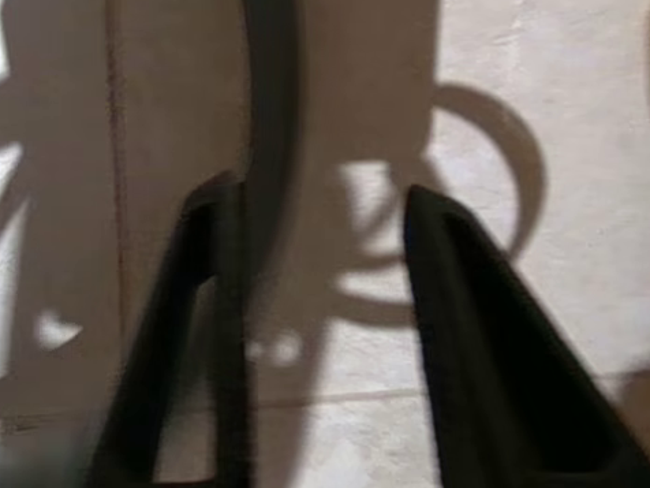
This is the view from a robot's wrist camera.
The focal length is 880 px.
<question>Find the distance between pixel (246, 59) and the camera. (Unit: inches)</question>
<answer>Depth: 9.3 in.</answer>
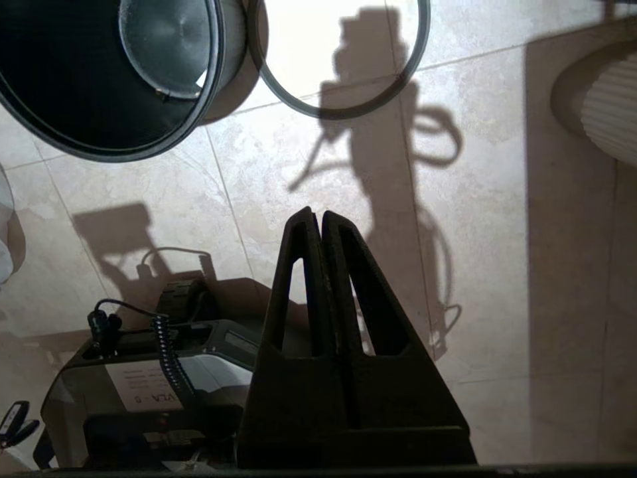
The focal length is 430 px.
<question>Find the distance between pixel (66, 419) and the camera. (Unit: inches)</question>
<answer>Depth: 24.7 in.</answer>
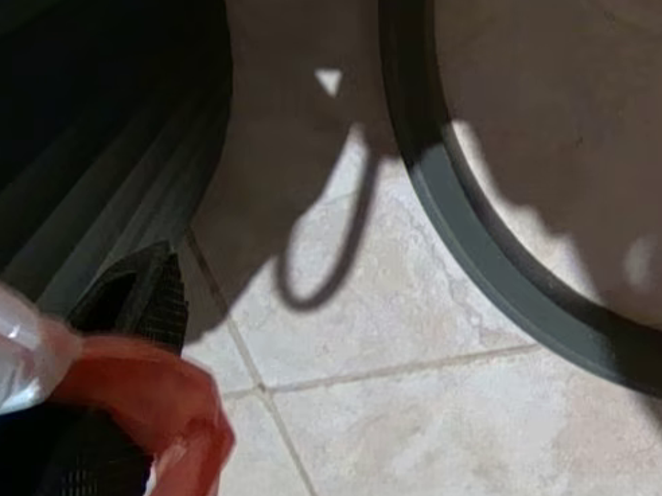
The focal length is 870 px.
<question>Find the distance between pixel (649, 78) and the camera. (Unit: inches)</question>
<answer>Depth: 9.8 in.</answer>
